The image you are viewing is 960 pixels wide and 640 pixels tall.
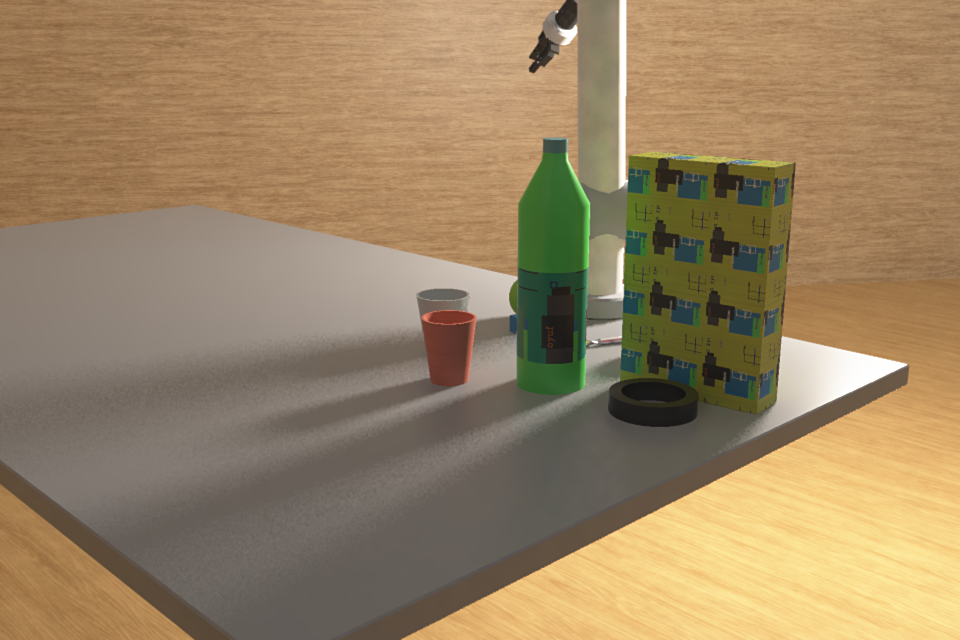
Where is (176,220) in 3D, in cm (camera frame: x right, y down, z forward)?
(-73.2, -24.0, 250.7)

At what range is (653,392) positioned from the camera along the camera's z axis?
127.0 cm

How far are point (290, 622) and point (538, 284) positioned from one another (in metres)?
0.58

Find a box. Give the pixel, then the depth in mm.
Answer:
[707,274], 1226 mm

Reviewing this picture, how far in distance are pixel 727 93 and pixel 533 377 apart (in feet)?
12.54

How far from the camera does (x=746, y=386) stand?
1224 millimetres

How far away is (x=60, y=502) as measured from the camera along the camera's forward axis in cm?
99.3

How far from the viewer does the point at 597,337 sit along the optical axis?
1.54m

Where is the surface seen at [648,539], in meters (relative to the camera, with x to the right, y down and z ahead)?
(0.410, 0.534, 2.527)

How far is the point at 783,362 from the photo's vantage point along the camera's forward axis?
4.662 ft

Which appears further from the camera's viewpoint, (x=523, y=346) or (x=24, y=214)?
(x=24, y=214)

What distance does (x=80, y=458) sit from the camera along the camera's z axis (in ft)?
3.60

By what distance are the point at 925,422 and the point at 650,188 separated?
2.42 metres

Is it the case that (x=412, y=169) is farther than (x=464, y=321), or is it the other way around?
(x=412, y=169)

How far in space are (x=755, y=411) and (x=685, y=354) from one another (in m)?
0.11

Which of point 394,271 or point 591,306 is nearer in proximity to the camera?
point 591,306

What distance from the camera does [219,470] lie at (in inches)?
41.99

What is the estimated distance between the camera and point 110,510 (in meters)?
0.98
